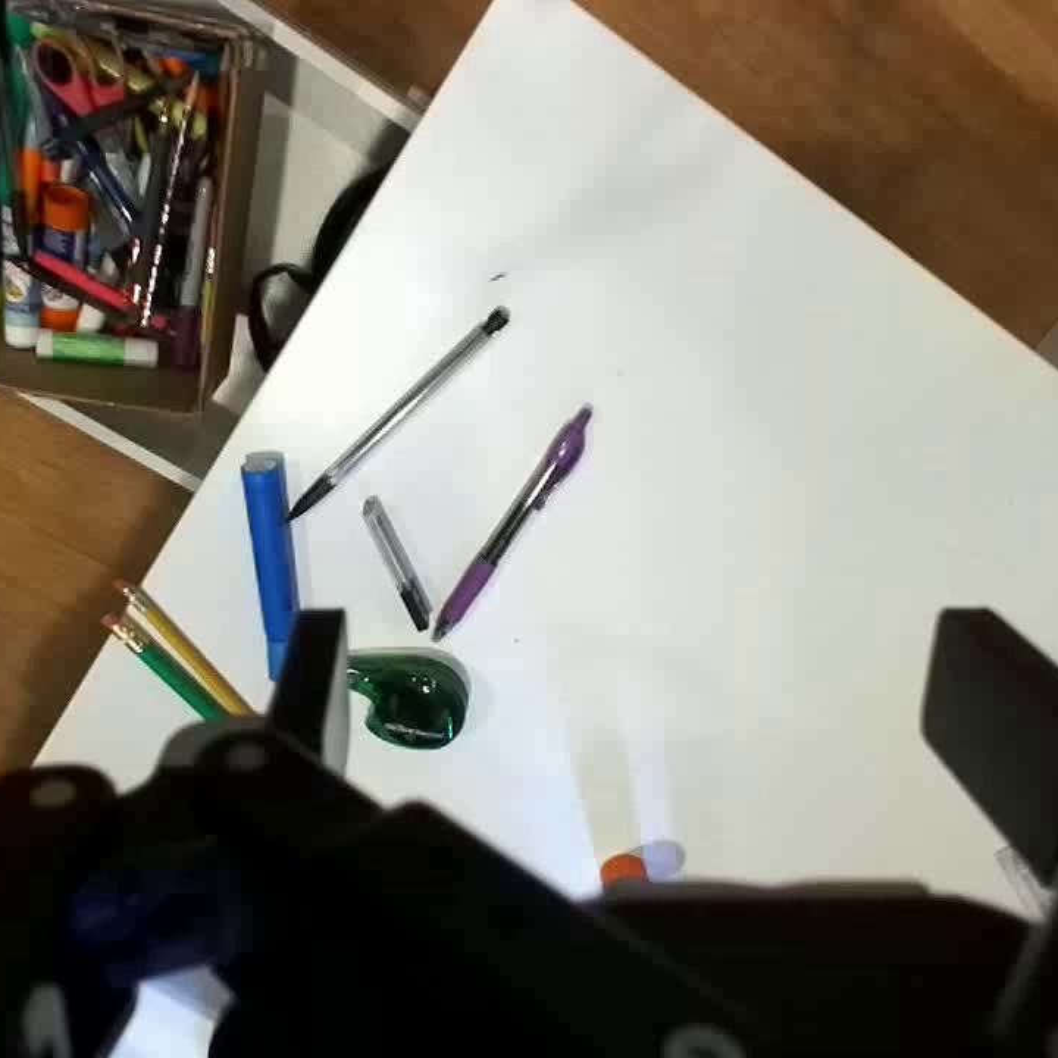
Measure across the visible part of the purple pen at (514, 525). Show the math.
Physical span ≈ 13.6 cm
Opposite edges: (438, 639), (591, 412)
Span in pixels = √((591 - 438)² + (639 - 412)²) = 274 px
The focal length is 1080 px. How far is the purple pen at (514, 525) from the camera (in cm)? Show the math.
Depth = focal length · physical span / span in pixels = 1080 · 13.6 / 274 = 53.6 cm
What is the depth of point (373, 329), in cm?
48.7
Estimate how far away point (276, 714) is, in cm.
12.8
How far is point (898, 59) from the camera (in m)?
1.12
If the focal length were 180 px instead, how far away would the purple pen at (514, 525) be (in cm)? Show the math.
Depth = focal length · physical span / span in pixels = 180 · 13.6 / 274 = 8.9 cm
